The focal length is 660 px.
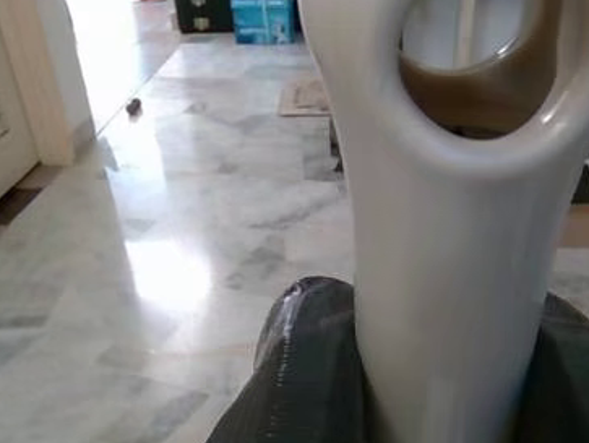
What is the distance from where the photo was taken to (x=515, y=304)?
0.215ft

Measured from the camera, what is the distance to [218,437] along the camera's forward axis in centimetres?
6.8

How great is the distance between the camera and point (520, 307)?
0.066 m

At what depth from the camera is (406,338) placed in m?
0.067

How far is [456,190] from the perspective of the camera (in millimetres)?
59

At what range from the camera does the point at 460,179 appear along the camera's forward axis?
58 mm

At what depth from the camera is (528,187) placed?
5.9 centimetres

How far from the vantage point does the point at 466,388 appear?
0.225 ft
